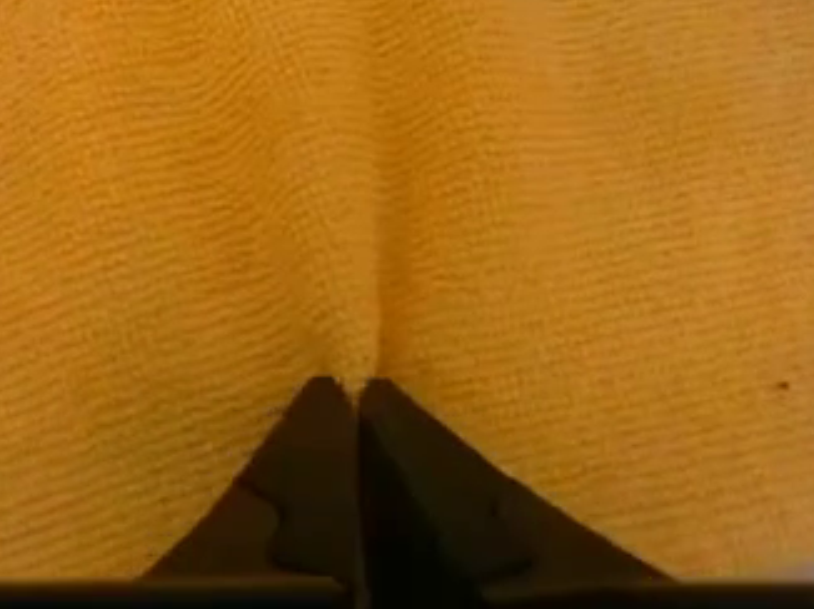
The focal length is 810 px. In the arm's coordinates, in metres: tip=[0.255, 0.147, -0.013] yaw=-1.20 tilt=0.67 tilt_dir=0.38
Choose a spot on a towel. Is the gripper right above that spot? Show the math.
Towel: pixel (355, 353)
Going straight down, the gripper lands at: (366, 409)
Error right in the picture: about -0.001 m
Error up in the picture: about 0.008 m
Picture right, in the arm's axes = (cos(yaw), sin(yaw)) = (cos(-1.20), sin(-1.20)) = (0.362, -0.932)
Picture up, in the arm's axes = (-sin(yaw), cos(yaw)) = (0.932, 0.362)
Move = error right * picture right + error up * picture up = -0.001 * (0.362, -0.932) + 0.008 * (0.932, 0.362) = (0.007, 0.004) m
New position = tip + move = (0.255, 0.147) + (0.007, 0.004) = (0.262, 0.151) m
Distance to move = sqrt(0.007^2 + 0.004^2) = 0.008 m
Lined up (within 0.02 m)? 0.008 < 0.02, so yes
